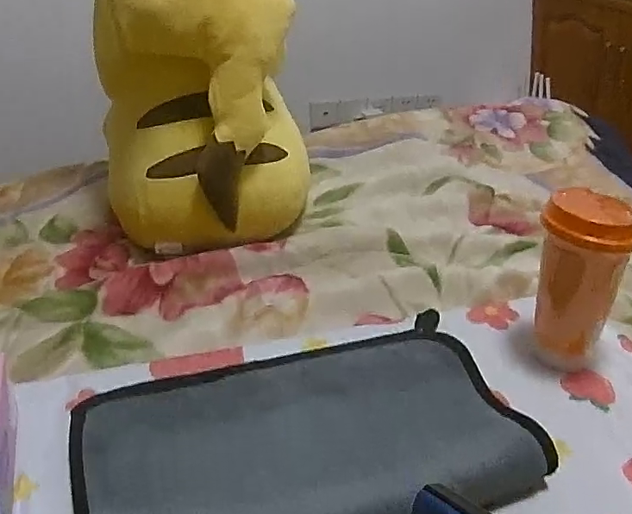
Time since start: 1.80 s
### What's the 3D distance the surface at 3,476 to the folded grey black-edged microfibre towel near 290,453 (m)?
The distance is about 0.185 m.

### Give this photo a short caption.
Cloth and plush toy on a bed

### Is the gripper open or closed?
It isn't possible to tell, because no gripper jaws can be clearly seen.

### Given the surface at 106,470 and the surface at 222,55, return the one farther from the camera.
The surface at 222,55 sits farther back.

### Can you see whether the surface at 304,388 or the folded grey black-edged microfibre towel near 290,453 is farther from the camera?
The surface at 304,388, I'd say.

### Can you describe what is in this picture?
A grey cloth with black edging lies on a white patterned sheet beside a lidded cup, with a yellow plush toy sitting on floral bedding behind them.

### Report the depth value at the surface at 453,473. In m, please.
Looks like 0.368 m.

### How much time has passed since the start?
1.80 seconds have passed since the start.

